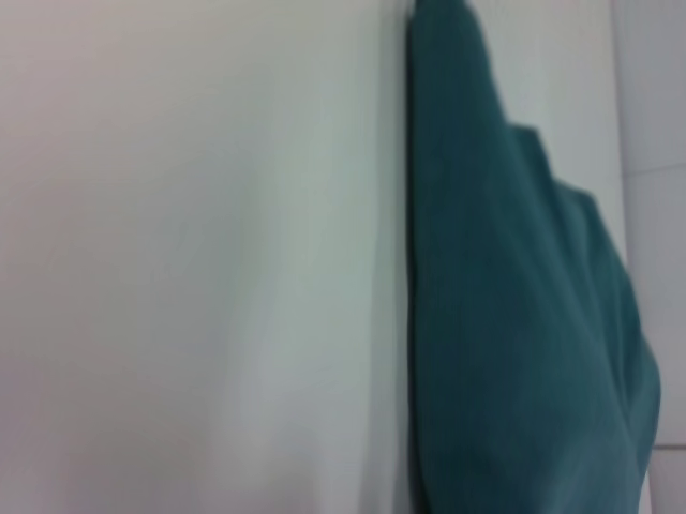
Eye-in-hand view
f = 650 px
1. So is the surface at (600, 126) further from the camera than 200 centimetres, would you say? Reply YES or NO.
NO
